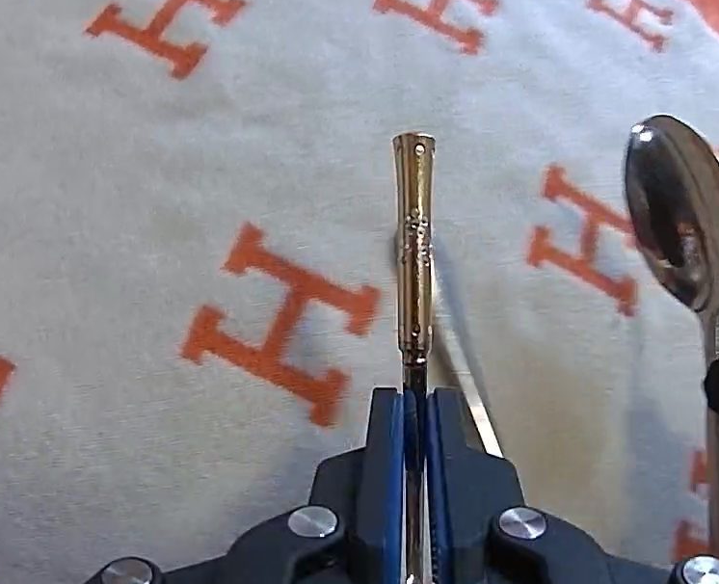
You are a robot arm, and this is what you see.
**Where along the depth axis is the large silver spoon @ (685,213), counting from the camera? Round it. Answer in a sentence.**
The distance between the lens and the large silver spoon @ (685,213) is 0.17 meters.

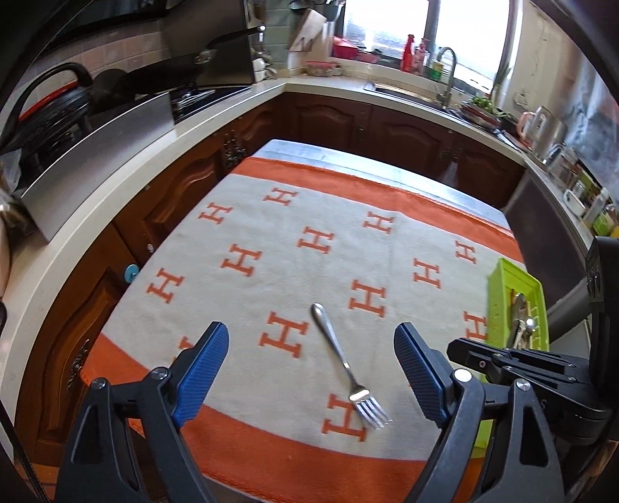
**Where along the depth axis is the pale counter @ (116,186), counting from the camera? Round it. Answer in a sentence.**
The distance between the lens and the pale counter @ (116,186) is 0.26 meters.

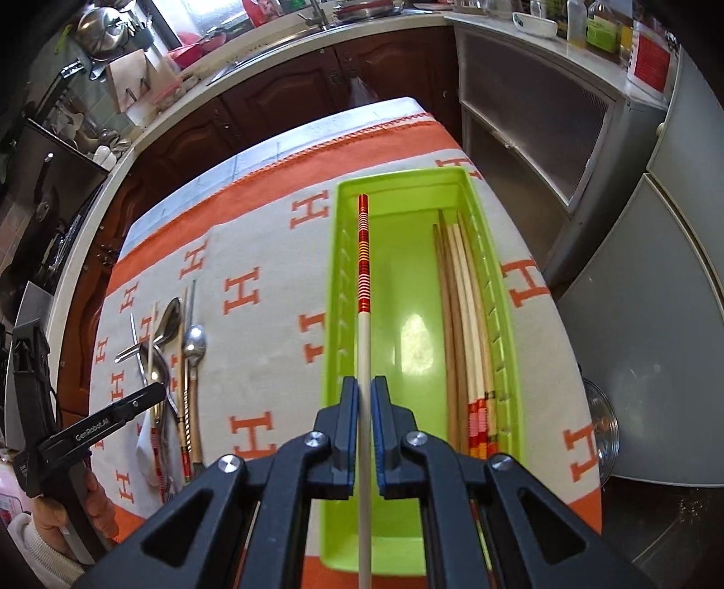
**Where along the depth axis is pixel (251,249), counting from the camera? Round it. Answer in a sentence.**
The distance between the lens and pixel (251,249) is 0.29 meters.

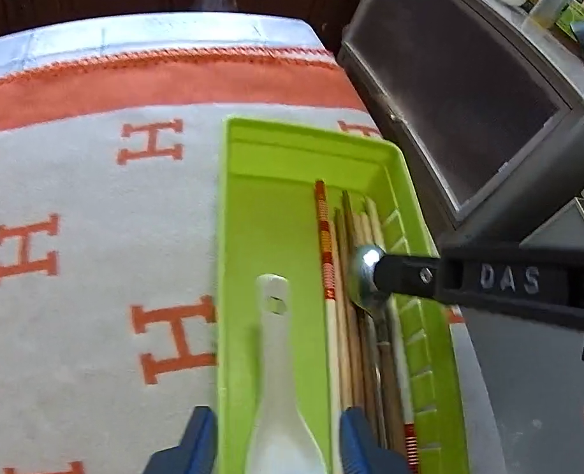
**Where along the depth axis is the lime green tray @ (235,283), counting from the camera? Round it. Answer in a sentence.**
The distance between the lens and the lime green tray @ (235,283) is 0.22 meters.

